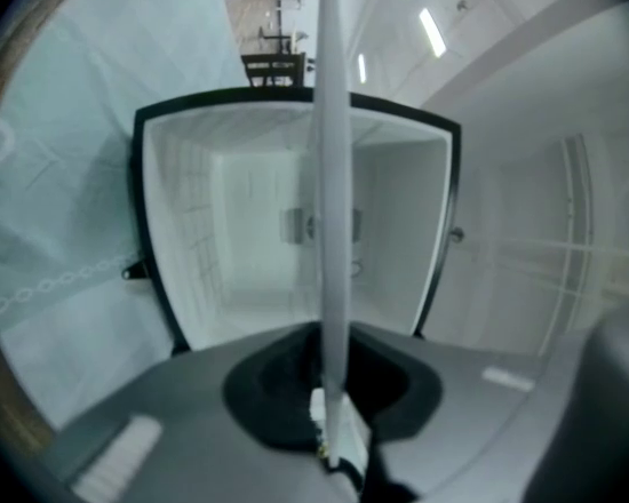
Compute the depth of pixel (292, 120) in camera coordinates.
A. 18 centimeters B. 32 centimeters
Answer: A.
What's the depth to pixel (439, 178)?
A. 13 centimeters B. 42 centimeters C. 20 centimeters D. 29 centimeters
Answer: C.
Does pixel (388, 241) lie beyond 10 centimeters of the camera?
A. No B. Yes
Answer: B.
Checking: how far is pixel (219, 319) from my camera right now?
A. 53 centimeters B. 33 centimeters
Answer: B.
